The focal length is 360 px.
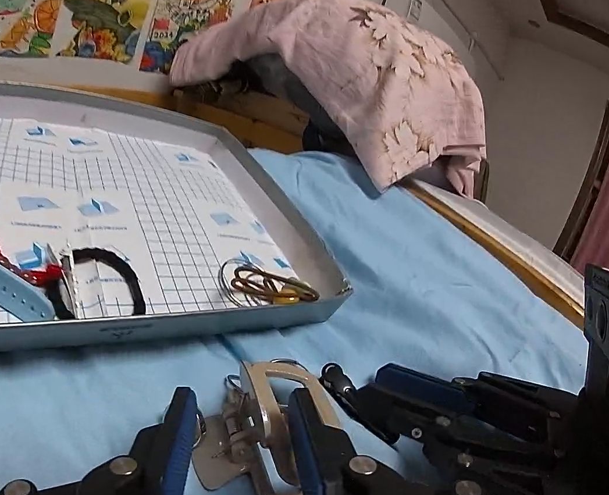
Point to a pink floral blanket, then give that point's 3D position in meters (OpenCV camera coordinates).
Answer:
(364, 77), at (0.103, -0.268, 0.514)

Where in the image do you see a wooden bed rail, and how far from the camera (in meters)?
[510, 257], 0.433 meters

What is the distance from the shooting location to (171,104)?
1009mm

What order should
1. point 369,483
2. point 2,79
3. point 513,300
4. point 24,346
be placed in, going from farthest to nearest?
point 2,79, point 513,300, point 24,346, point 369,483

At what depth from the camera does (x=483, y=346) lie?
0.731ft

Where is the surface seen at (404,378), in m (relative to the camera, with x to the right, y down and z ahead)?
(0.056, 0.068, 0.181)

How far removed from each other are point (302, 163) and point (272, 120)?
1.248 feet

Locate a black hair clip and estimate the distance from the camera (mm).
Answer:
(335, 377), 183 mm

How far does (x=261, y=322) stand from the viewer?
0.647ft

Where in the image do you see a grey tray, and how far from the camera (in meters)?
(27, 336), 0.104 meters

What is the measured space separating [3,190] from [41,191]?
0.086 feet

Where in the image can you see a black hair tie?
[109, 281]

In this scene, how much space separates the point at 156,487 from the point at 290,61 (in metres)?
0.654

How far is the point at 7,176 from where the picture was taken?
0.171 m

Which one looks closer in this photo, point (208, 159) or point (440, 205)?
point (208, 159)

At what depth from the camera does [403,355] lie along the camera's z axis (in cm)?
22.2

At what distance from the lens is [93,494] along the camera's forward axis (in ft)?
0.172

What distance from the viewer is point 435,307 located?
25.3 cm

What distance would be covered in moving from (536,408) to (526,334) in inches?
5.41

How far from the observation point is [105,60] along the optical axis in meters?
0.825

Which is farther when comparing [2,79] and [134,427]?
[2,79]

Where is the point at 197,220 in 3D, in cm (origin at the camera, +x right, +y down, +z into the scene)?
(-7.9, -2.1, 25.8)
